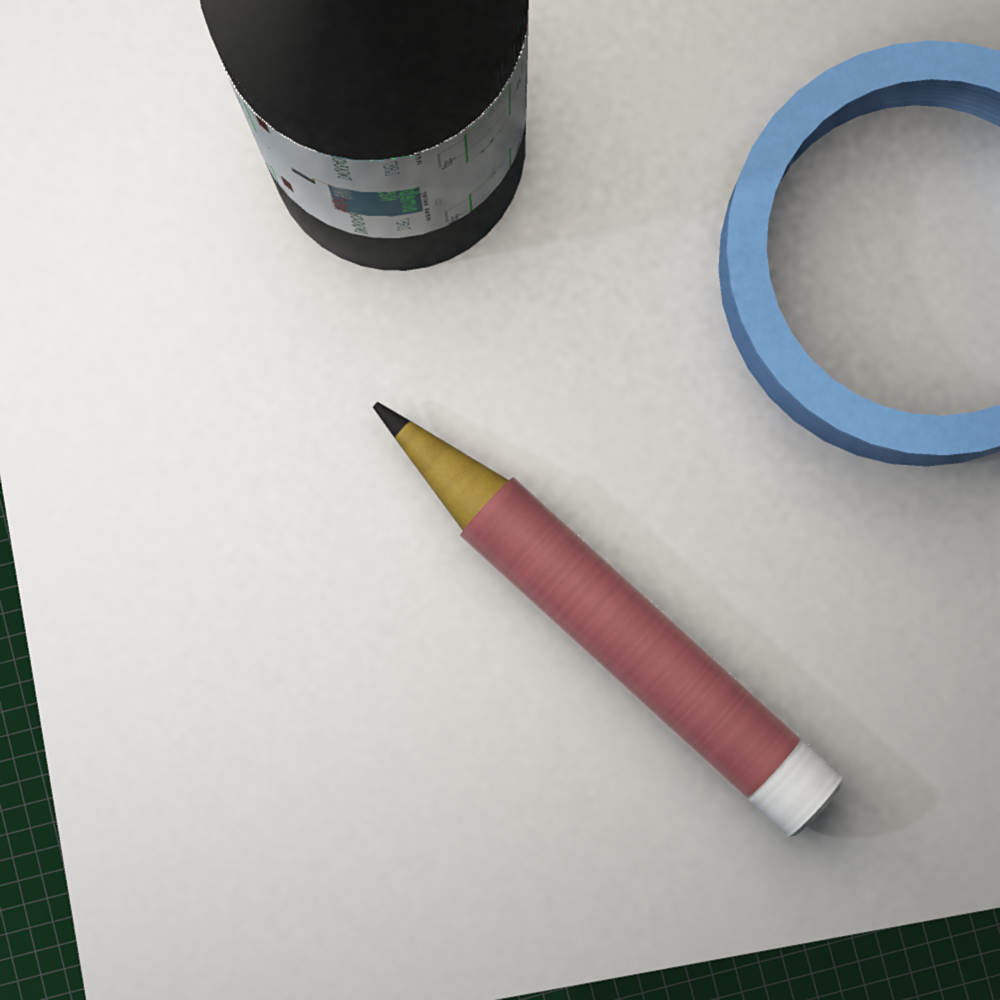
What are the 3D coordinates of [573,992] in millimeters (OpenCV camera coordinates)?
(52, 352, 1829)

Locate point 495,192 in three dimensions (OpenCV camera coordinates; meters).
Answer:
(-0.001, -0.067, 0.562)

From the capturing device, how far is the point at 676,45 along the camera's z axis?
0.60 metres

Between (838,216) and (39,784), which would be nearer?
(838,216)

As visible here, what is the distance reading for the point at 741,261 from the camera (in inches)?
22.49

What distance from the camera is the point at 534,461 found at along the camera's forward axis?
23.29 inches

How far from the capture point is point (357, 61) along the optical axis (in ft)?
1.44

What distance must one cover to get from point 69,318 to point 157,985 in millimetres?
155

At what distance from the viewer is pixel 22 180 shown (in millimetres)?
598

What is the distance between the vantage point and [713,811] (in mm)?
584

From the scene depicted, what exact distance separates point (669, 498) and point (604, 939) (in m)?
0.10

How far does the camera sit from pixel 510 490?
0.57 m

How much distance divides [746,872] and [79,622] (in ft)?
0.53

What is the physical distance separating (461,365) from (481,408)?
0.01 m

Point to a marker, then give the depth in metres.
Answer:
(624, 632), 0.570 metres

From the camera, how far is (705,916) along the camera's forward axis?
58.2 centimetres

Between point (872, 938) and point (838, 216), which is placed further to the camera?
point (872, 938)
